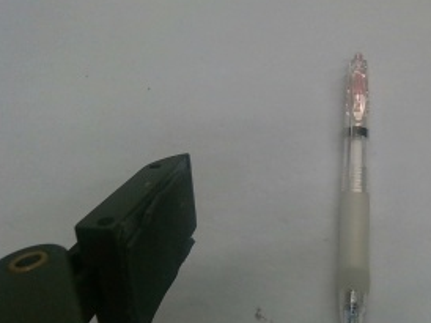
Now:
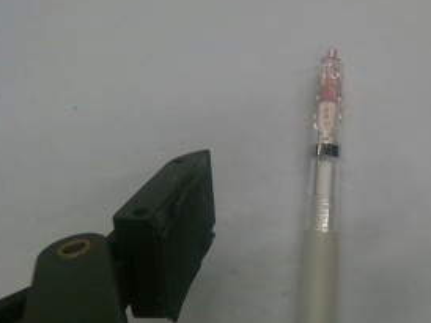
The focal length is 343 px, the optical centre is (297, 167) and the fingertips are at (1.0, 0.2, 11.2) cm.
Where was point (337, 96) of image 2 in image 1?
[365, 90]
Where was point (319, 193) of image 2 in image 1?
[353, 164]
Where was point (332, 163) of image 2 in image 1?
[363, 142]
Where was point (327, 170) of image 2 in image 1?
[359, 147]
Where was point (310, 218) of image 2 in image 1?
[345, 184]
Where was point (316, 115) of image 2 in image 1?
[348, 104]
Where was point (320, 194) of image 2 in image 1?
[354, 165]
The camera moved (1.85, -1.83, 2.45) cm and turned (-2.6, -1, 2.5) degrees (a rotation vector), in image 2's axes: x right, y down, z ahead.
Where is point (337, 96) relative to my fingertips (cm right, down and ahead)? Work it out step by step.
In image 1: (365, 90)
Lens distortion: small
With the camera's turn undone = (365, 90) rotated by (2.6, 1, -2.5) degrees = (368, 70)
Disparity in x = 368 - 337 = 31 px
Pixels from centre = 368 - 297 = 71 px
Depth = (focal length * move right - pixels from centre * move ahead) / disparity = (343 * 1.85 - 71 * 2.45) / 31 = (634.55 - 173.95) / 31 = 460.6 / 31 = 14.9 cm
Right of the camera = (x - centre x) * depth / focal length = (337 - 297) * 14.9 / 343 = 1.7 cm
Down from the camera = (y - centre y) * depth / focal length = (96 - 167) * 14.9 / 343 = -3.1 cm
Offset = (right, down, depth) - fingertips = (1.7, -3.1, 14.9) - (1.0, 0.2, 11.2) = (0.7, -3.3, 3.7) cm
Between the fingers? no
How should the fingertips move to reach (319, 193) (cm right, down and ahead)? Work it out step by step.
In image 1: (353, 164)
Lens distortion: small
With the camera's turn undone = (353, 164) rotated by (2.6, 1, -2.5) degrees = (359, 146)
Disparity in y = 146 - 193 = -47 px
Pixels from centre = 146 - 167 = -21 px
Depth = (focal length * move down - pixels from centre * move ahead) / disparity = (343 * (-1.83) - (-21) * 2.45) / (-47) = (-627.69 - (-51.45)) / (-47) = -576.24 / (-47) = 12.3 cm
Right of the camera = (x - centre x) * depth / focal length = (319 - 297) * 12.3 / 343 = 0.8 cm
Down from the camera = (y - centre y) * depth / focal length = (193 - 167) * 12.3 / 343 = 0.9 cm
Offset = (right, down, depth) - fingertips = (0.8, 0.9, 12.3) - (1.0, 0.2, 11.2) = (-0.2, 0.7, 1.1) cm
Between the fingers? maybe
